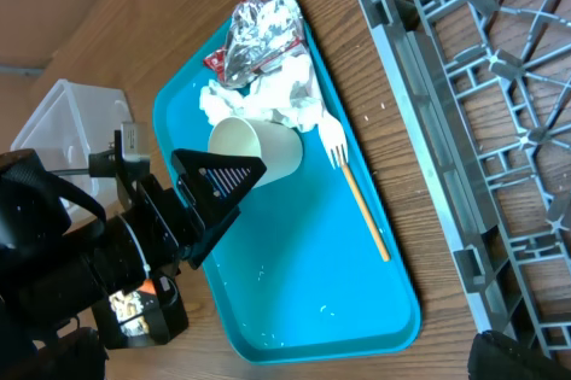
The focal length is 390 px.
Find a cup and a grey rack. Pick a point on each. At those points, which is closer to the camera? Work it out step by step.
Cup: at (243, 136), depth: about 40.0 cm
Grey rack: at (487, 238), depth: about 29.4 cm
Comparison: 29.4 < 40.0
Closer to the camera: grey rack
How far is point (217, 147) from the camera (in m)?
0.407
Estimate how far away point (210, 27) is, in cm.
50.1
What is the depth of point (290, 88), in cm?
39.2
